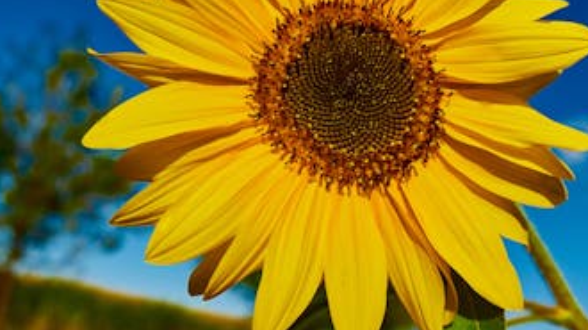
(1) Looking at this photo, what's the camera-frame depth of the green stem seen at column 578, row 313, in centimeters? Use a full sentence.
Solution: The green stem seen at column 578, row 313 appears at a camera distance of 42.4 centimeters.
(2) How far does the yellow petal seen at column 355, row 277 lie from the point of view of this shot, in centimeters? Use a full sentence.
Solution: Looking through the camera, the yellow petal seen at column 355, row 277 is about 39.4 centimeters away.
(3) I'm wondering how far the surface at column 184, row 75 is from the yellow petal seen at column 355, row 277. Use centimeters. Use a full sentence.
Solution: In the real scene, the yellow petal seen at column 355, row 277 and the surface at column 184, row 75 are separated by 8.7 centimeters, point to point.
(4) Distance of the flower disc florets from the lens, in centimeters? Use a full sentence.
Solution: Looking through the camera, the flower disc florets are about 44.6 centimeters away.
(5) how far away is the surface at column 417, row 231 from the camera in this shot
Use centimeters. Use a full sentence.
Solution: Along the camera's viewing axis, the surface at column 417, row 231 is 40.2 centimeters out.
